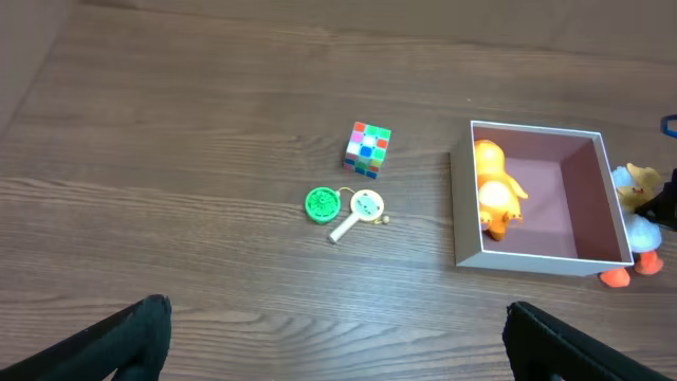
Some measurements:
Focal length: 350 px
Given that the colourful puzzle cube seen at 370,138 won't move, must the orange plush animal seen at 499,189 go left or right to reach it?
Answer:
Left
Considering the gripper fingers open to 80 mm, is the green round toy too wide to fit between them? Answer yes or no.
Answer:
No
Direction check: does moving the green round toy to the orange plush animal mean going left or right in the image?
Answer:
Right
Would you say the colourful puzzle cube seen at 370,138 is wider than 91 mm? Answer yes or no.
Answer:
No
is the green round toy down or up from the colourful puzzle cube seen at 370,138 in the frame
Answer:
Down
